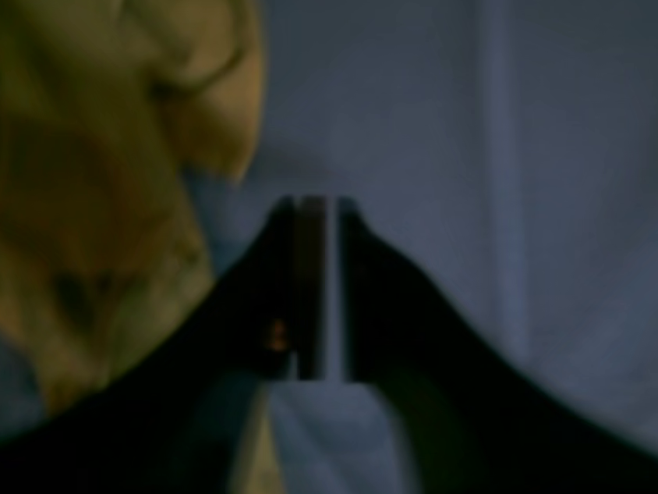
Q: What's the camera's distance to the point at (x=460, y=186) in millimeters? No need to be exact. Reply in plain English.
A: Somewhere near 170 mm.
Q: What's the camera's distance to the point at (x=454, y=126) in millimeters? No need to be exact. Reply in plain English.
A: Somewhere near 170 mm.
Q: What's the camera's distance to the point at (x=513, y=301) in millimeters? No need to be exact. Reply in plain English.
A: Somewhere near 169 mm.
